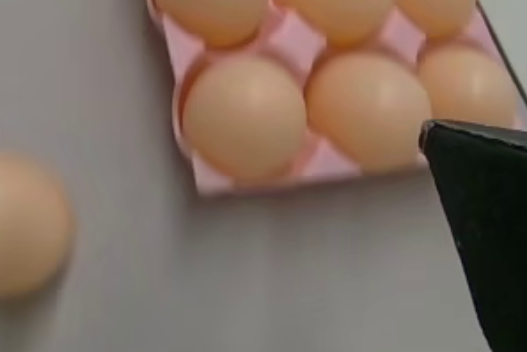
width (the light-brown egg located at <243, 109>): 37 mm.
the light-brown egg located at <243, 109> distance from viewpoint: 206 mm.
